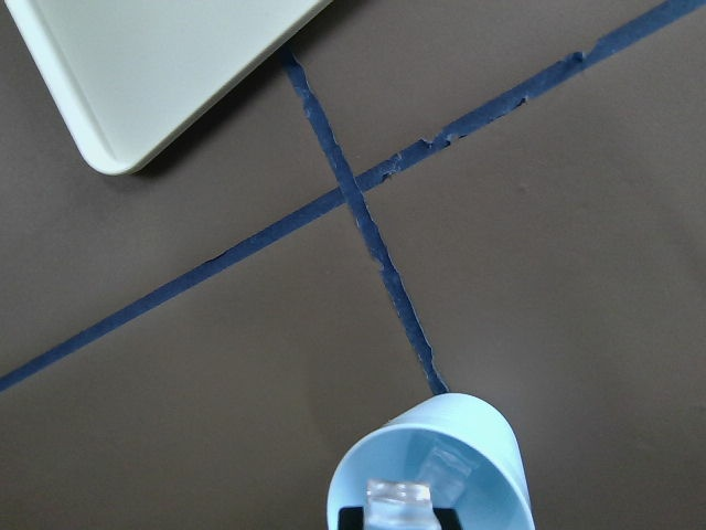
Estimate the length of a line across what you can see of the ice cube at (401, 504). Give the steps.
Physical span ≈ 1.8 cm
Endpoints: (365, 504), (431, 504)
Apparent span = 431 − 365 = 66 px
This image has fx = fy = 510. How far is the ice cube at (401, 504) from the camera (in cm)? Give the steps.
Depth = focal length × physical span / apparent span = 510 × 1.8 / 66 = 13.9 cm
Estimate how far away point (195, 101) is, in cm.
30.0
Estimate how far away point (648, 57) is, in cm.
22.8
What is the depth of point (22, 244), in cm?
37.3
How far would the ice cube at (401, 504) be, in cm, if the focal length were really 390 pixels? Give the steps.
Depth = focal length × physical span / apparent span = 390 × 1.8 / 66 = 10.6 cm
